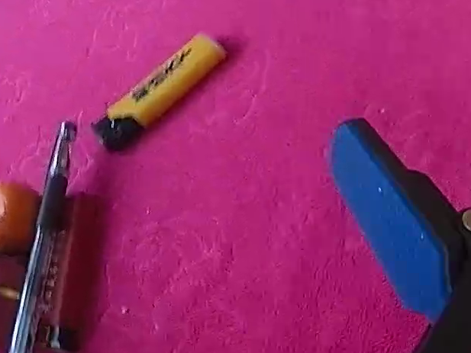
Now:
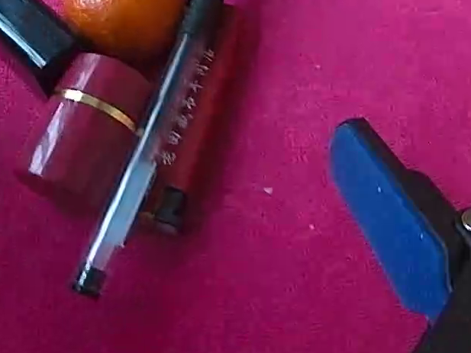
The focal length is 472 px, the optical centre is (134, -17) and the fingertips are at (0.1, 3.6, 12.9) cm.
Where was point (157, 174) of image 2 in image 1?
[40, 319]
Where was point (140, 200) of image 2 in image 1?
[26, 337]
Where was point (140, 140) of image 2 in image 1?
[20, 302]
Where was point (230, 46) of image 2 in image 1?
[76, 222]
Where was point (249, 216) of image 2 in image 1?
[115, 329]
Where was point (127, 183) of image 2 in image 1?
[18, 329]
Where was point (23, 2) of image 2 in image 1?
out of view
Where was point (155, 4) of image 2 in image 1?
[13, 218]
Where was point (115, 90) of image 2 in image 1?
[5, 277]
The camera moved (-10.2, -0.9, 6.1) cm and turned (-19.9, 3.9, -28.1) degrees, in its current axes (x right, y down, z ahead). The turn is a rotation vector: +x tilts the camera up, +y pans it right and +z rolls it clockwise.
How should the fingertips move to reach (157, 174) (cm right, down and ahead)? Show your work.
Same point in image 1: (40, 319)
Lens distortion: too large to triangulate
Depth by eye: about 12.2 cm
Right of the camera: about 0.6 cm
Down from the camera: about 5.3 cm
From the fingertips = (right, down, depth) - fingertips = (0.6, 5.3, 12.2) - (0.1, 3.6, 12.9) = (0.5, 1.7, -0.7) cm
Would closing now pinch that exact spot? maybe
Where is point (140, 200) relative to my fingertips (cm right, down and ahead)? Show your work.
Same point in image 1: (26, 337)
Lens distortion: too large to triangulate
Depth by eye: about 11.2 cm
Right of the camera: about 0.2 cm
Down from the camera: about 5.6 cm
From the fingertips = (right, down, depth) - fingertips = (0.2, 5.6, 11.2) - (0.1, 3.6, 12.9) = (0.1, 2.0, -1.7) cm
Would closing now pinch that exact spot? maybe
